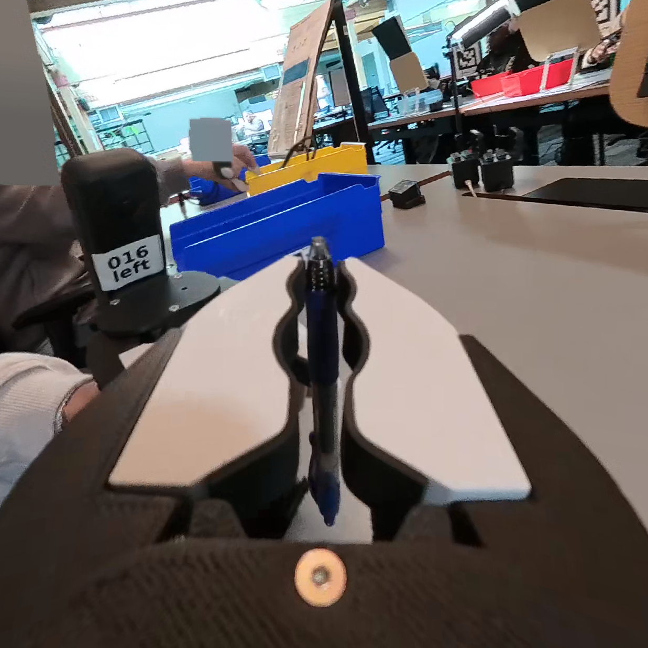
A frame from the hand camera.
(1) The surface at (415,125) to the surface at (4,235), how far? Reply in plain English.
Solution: They're about 2635 millimeters apart.
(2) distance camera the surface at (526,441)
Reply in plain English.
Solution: About 75 millimeters from the camera.
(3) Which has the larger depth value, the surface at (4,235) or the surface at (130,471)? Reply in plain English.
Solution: The surface at (4,235) is more distant.
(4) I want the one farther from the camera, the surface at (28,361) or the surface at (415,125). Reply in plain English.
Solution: My answer is the surface at (415,125).
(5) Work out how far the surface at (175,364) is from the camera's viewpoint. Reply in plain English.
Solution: It's about 87 millimeters away.
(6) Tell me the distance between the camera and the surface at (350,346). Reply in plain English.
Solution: Roughly 104 millimeters from the viewpoint.
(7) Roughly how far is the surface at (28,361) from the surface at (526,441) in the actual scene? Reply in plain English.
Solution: It's about 374 millimeters.
